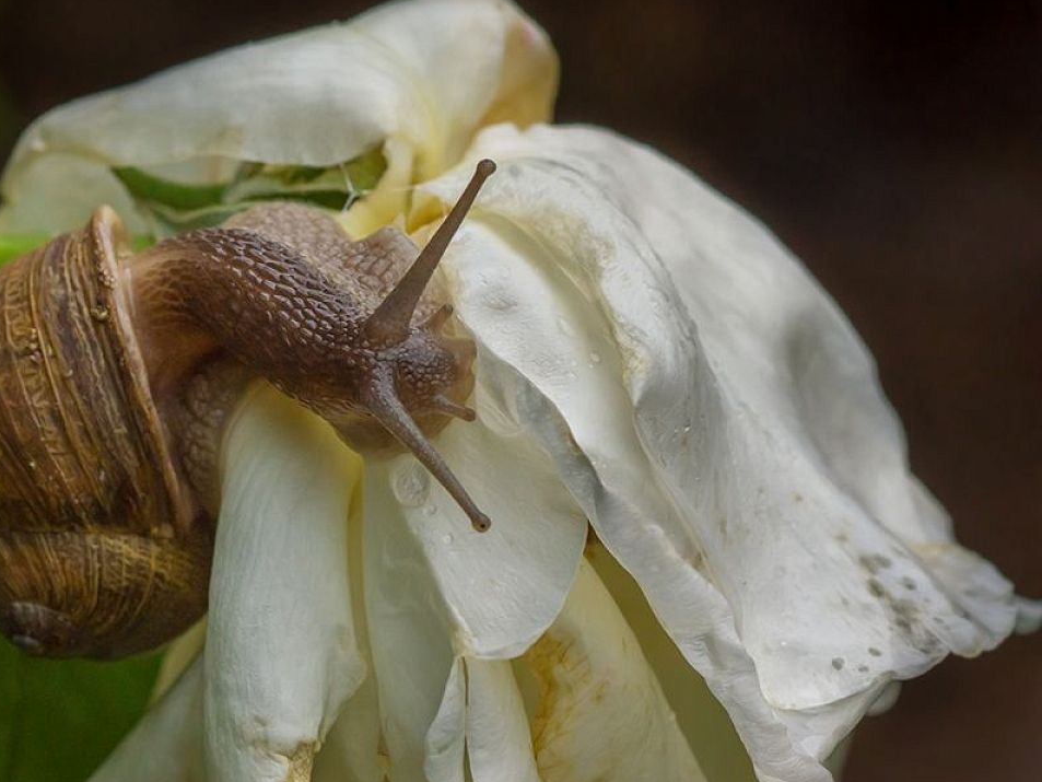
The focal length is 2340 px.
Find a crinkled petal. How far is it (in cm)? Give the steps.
Pixel: (294, 104)
Opposite edges: (3, 178), (546, 45)
Apparent span = sqrt((546 - 3)**2 + (178 - 45)**2) = 559 px
Real span ~ 4.0 cm
Depth = focal length * real span / apparent span = 2340 * 4.0 / 559 = 16.7 cm
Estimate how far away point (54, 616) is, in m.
0.15
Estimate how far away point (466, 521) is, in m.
0.14
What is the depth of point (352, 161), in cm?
16.3
